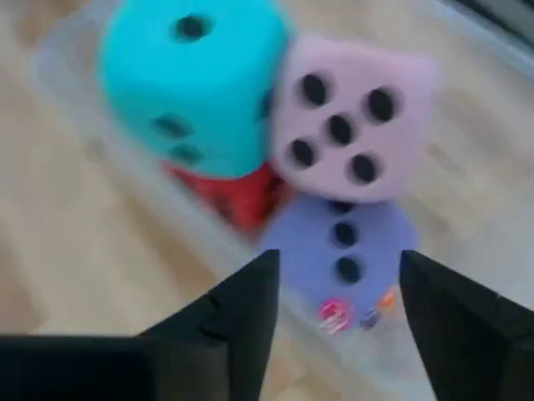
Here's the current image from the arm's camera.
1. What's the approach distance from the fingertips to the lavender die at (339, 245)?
Approximately 9.7 centimeters
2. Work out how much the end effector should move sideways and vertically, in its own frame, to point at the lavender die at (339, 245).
0.9 centimeters to the right, 4.5 centimeters down
